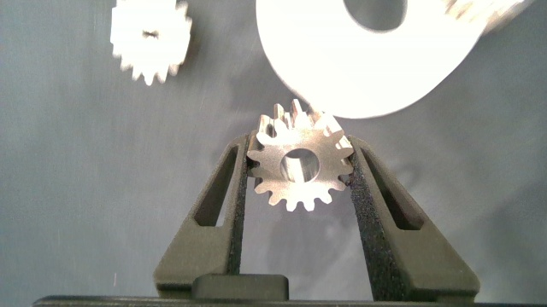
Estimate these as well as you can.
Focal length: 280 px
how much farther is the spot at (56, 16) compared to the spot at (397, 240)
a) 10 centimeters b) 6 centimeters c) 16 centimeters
a
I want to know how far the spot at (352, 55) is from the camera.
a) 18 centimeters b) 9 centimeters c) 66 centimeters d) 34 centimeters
a
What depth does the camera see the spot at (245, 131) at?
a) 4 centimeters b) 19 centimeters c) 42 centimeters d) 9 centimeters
b
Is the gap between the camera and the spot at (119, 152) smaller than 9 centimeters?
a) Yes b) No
b
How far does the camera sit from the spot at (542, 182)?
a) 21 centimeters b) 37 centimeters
a
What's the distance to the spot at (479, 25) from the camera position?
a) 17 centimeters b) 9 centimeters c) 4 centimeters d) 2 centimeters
a
